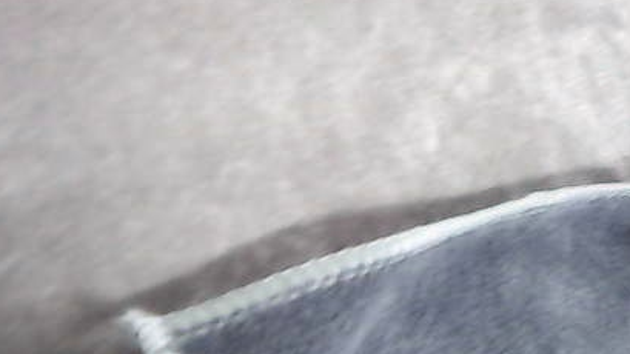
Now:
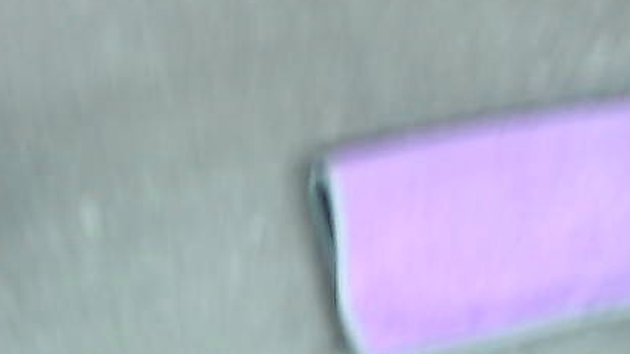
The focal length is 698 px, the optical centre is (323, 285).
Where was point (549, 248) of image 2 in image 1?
out of view
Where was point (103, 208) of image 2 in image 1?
out of view
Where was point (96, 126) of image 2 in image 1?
out of view
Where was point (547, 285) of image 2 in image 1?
out of view
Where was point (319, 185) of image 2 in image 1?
out of view
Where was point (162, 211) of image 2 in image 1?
out of view
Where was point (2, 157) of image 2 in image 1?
out of view
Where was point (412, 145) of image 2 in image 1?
out of view
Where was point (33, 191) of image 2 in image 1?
out of view
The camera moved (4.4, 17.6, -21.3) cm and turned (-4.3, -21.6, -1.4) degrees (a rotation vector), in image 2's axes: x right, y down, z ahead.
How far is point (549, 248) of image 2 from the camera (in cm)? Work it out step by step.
Same point in image 1: out of view, so can't triangulate
Depth by eye ≈ 37.8 cm
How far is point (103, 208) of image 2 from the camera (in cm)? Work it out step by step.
Same point in image 1: out of view, so can't triangulate
Depth by eye ≈ 32.2 cm
